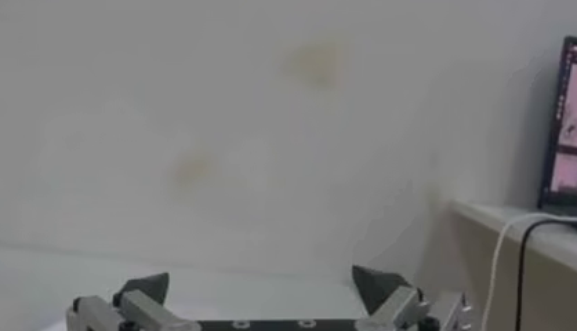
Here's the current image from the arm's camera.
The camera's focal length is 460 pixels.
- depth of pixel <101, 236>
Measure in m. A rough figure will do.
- 0.63 meters
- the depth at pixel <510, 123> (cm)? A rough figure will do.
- 73 centimeters
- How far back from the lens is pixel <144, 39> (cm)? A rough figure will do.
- 60 centimeters
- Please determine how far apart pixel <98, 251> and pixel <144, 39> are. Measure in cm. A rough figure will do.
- 31 centimeters
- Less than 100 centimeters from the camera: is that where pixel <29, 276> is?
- Yes
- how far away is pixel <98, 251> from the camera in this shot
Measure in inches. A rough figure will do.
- 25 inches
